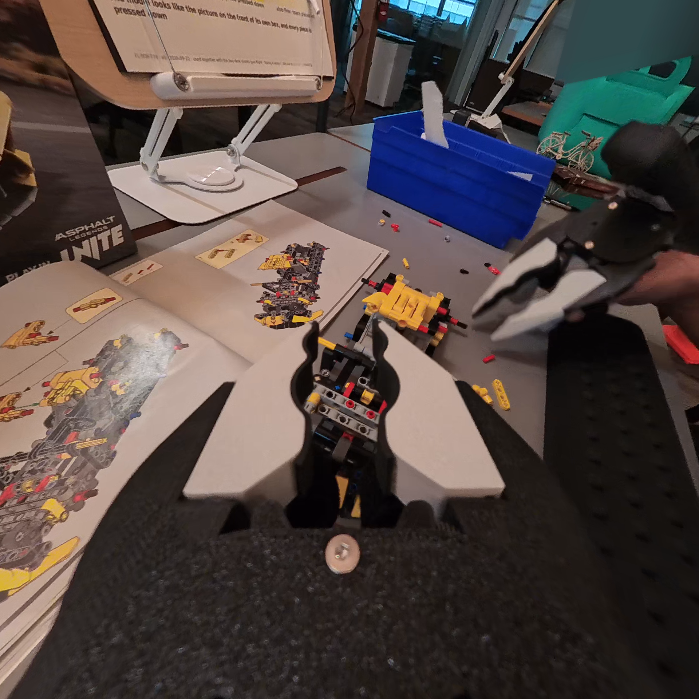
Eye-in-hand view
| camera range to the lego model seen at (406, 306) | 229 millimeters |
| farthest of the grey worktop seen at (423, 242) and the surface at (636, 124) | the grey worktop seen at (423, 242) |
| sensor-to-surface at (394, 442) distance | 74 millimeters |
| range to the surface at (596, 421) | 250 millimeters |
